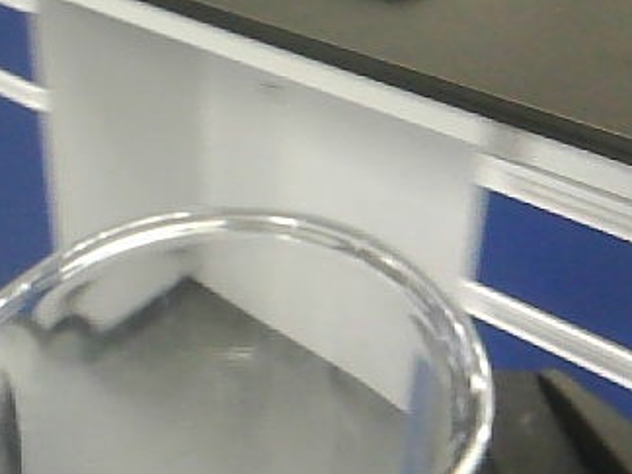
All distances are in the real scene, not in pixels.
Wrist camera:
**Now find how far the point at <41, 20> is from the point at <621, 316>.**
0.825 metres

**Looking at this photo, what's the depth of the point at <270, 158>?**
1.566 metres

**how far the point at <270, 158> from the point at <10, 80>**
0.437 metres

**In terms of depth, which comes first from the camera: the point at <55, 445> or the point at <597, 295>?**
the point at <55, 445>

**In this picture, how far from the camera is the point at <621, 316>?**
0.898 metres

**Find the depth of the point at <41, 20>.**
1.269 metres

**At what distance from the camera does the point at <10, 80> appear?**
1.344 metres

